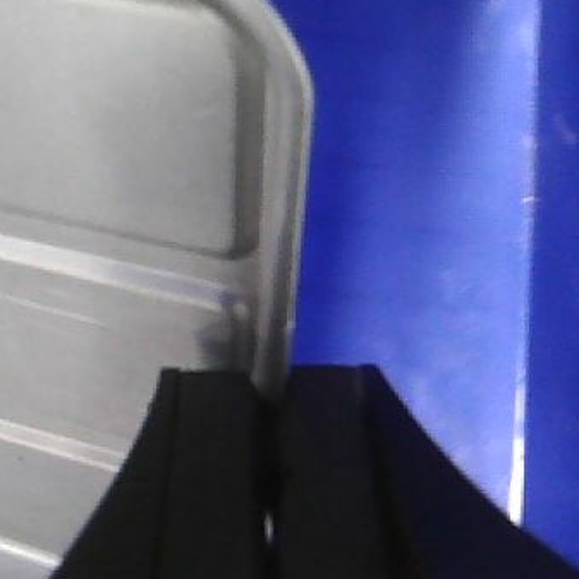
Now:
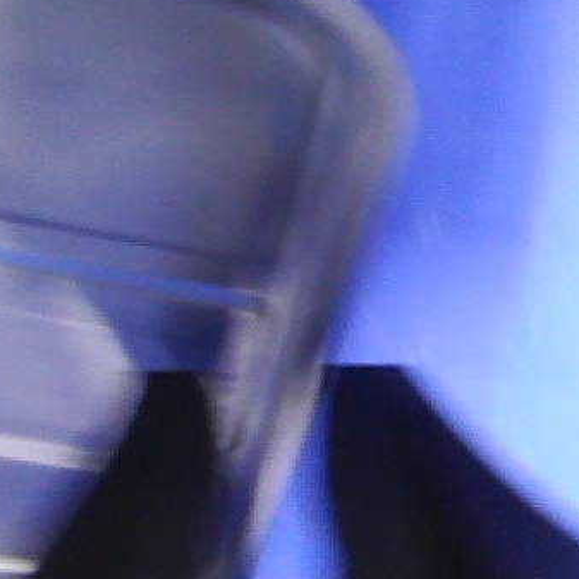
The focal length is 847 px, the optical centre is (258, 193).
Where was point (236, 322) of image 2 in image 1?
[297, 198]
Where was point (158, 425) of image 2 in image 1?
on the gripper
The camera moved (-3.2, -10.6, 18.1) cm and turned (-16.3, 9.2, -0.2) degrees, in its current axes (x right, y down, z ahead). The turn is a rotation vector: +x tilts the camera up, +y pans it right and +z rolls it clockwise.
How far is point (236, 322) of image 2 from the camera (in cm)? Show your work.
Same point in image 1: (297, 198)
Lens distortion: small
Corrected for the turn = (297, 198) rotated by (16.3, -9.2, 0.2) degrees = (159, -51)
Shift in y = -51 - 322 = -373 px
Pixels from centre = -51 - 193 = -244 px
Depth = (focal length * move down - pixels from centre * move ahead) / shift = (847 * (-10.6) - (-244) * 18.1) / (-373) = (-8978.2 - (-4416.4)) / (-373) = -4561.8 / (-373) = 12.2 cm
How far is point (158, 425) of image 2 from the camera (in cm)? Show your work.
Same point in image 1: it moves with the camera, so can't triangulate
Depth ~ 9.5 cm
